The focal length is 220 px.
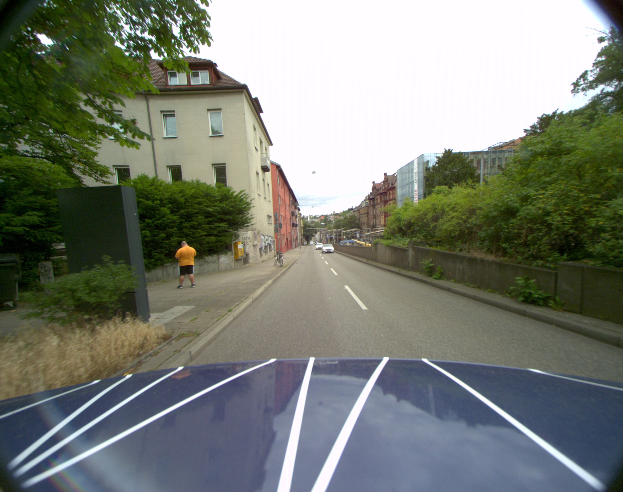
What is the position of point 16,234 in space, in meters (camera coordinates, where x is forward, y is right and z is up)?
(5.52, -7.46, 0.36)

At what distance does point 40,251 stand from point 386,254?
1461 centimetres

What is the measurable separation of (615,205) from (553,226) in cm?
81

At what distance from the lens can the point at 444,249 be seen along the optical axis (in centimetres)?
936

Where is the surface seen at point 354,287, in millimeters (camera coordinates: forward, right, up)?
(8330, 1609, -1488)

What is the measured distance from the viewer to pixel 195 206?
1011 cm

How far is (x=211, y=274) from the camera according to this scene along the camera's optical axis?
1146 cm

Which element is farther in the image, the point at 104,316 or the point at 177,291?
the point at 177,291

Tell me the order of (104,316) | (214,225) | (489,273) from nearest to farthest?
(104,316) → (489,273) → (214,225)

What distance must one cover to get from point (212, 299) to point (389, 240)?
12.6 metres

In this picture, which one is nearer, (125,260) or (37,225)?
(125,260)

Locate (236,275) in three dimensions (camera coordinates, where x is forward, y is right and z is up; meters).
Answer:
(11.23, -3.91, -1.40)

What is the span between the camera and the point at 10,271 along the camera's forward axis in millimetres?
5463

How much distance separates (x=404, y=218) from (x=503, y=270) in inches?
308

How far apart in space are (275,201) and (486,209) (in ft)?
88.6

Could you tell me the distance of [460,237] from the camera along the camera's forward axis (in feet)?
23.3

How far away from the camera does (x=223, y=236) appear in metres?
11.6

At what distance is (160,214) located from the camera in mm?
8436

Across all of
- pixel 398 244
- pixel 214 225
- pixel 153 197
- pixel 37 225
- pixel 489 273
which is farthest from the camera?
pixel 398 244

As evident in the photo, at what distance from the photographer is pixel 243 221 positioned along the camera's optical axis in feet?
41.1

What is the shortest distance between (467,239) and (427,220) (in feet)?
8.99

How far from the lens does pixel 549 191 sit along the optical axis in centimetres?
557

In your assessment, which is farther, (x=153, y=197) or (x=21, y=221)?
(x=153, y=197)
